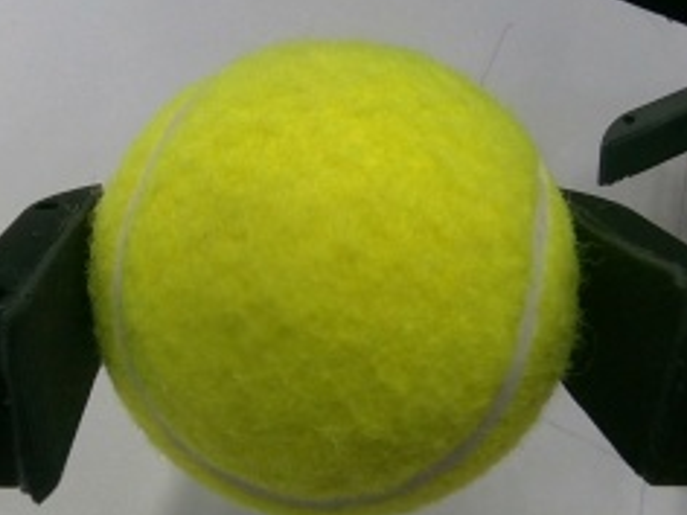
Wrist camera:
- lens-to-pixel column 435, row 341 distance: 7.9 centimetres
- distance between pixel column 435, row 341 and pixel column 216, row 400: 2.9 centimetres
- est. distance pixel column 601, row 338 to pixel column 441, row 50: 22.6 centimetres
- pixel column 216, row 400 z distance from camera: 8.1 centimetres
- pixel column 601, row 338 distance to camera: 9.6 centimetres
